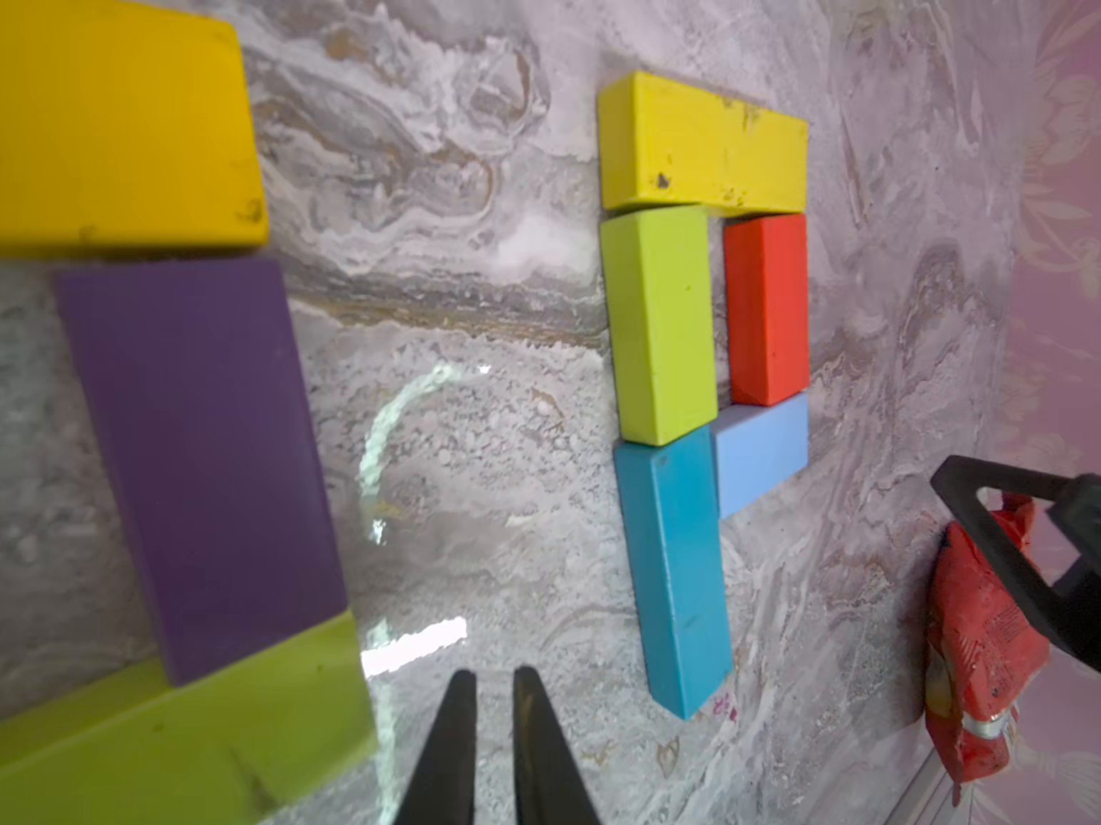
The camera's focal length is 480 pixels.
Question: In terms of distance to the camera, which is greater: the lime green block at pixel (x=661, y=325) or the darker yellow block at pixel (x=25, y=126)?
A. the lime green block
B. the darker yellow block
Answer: A

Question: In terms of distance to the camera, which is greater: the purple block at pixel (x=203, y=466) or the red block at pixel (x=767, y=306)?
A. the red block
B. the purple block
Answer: A

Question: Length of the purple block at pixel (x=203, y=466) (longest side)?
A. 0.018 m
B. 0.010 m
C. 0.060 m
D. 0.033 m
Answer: C

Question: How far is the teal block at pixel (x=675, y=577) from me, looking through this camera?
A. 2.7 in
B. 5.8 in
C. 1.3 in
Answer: B

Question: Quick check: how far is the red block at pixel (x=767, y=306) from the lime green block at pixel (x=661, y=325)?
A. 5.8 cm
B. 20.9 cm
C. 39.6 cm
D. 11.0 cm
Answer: A

